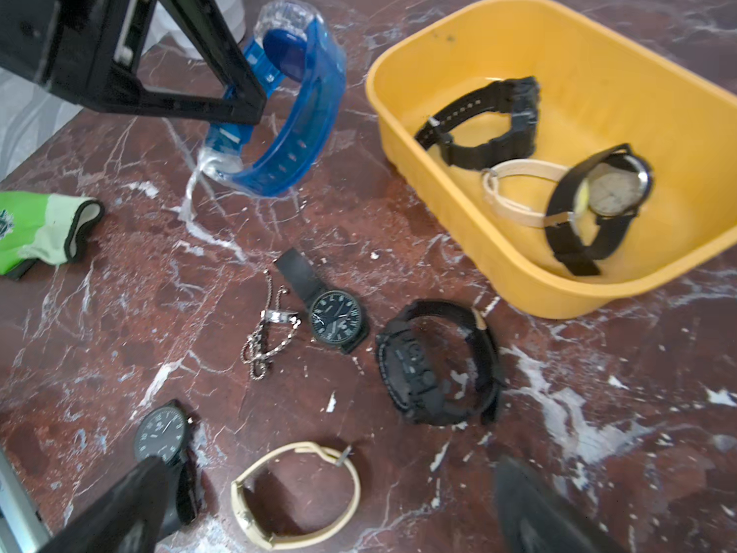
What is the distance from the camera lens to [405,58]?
0.971 feet

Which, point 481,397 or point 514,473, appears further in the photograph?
point 481,397

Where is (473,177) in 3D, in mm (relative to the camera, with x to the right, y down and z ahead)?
(87, -78, 298)

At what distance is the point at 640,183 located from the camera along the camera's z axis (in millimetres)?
242

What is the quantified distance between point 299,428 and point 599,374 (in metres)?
0.193

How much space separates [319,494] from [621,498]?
6.57 inches

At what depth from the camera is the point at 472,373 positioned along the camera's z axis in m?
0.232

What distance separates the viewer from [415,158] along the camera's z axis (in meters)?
0.249

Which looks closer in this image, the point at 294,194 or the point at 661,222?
the point at 661,222

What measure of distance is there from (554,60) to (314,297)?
0.270 m

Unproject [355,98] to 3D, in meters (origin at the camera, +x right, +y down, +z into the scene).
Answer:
(-0.016, -0.180, 0.367)

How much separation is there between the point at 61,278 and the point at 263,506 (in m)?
0.294

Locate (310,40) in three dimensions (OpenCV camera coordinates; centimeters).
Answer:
(-2.4, -8.9, 13.5)

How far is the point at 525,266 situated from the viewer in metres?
0.189

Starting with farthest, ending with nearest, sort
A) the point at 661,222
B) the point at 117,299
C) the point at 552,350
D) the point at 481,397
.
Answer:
the point at 117,299
the point at 661,222
the point at 552,350
the point at 481,397

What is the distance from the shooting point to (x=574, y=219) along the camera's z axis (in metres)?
0.232

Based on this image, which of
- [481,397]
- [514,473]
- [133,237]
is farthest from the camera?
[133,237]

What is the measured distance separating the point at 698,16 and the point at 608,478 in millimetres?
405

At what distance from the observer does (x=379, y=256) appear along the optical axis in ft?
0.910

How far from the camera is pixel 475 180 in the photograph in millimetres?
296

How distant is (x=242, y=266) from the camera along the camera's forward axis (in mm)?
286

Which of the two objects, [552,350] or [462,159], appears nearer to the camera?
[552,350]

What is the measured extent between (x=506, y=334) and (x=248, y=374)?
18.7cm
